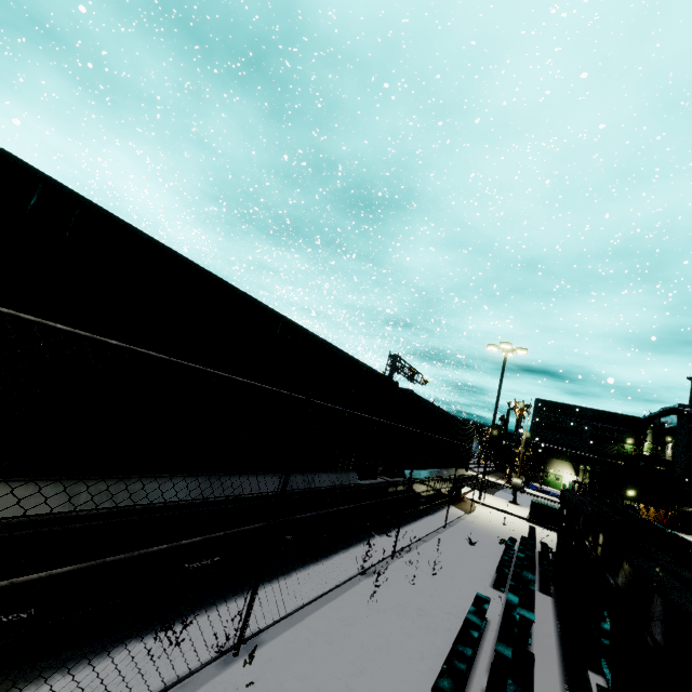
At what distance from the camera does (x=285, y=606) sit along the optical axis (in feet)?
16.9

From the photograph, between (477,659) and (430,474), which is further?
(430,474)

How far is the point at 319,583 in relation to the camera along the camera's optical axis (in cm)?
608

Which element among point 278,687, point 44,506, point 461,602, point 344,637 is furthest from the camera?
point 461,602

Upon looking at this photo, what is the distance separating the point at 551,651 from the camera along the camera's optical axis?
614cm

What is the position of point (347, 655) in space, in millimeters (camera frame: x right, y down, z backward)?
(22, 4127, -4609)

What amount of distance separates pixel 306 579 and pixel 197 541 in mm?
3541

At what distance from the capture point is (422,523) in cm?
1197

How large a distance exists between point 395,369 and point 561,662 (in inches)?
937

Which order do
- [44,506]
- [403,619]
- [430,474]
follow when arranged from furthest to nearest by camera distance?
[430,474], [403,619], [44,506]

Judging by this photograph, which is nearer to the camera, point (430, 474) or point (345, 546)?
point (345, 546)

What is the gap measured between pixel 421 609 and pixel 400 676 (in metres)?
2.06

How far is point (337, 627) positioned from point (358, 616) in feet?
1.83

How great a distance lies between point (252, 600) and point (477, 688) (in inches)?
130

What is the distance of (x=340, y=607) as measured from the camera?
225 inches

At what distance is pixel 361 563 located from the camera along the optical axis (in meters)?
7.41

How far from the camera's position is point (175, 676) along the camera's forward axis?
347cm

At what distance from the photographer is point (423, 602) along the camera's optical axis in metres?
6.63

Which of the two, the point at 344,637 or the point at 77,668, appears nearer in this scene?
the point at 77,668

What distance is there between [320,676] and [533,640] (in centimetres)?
460

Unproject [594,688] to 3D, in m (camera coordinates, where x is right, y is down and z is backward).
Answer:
(3.87, 5.34, -5.40)

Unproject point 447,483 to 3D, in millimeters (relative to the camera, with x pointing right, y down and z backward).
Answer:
(4620, 6300, -15812)

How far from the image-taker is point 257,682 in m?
3.79
